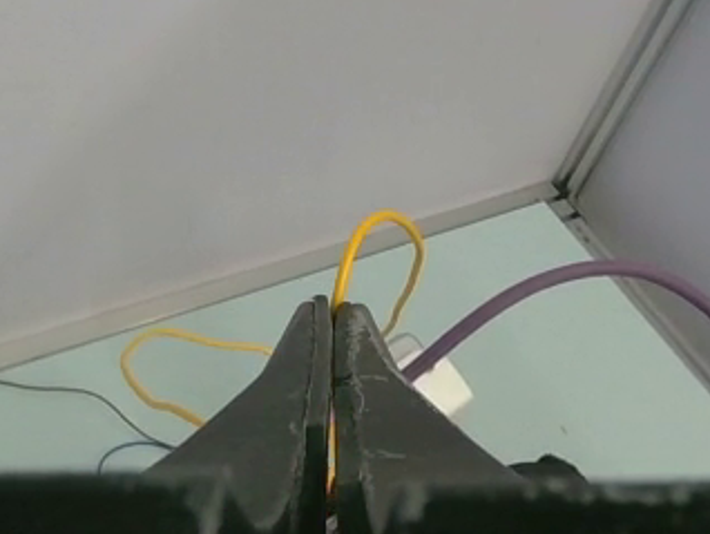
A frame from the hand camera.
the spot at pixel column 349, row 206 compared to the spot at pixel column 41, row 289, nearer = The spot at pixel column 41, row 289
the spot at pixel column 336, row 170 compared to the spot at pixel column 5, row 249, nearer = The spot at pixel column 5, row 249
distance between the spot at pixel column 206, row 137 and the spot at pixel column 336, row 170 = 16 cm
real distance the spot at pixel column 349, row 206 to the spot at pixel column 5, row 249 = 33 cm
the spot at pixel column 190, row 170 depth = 69 cm
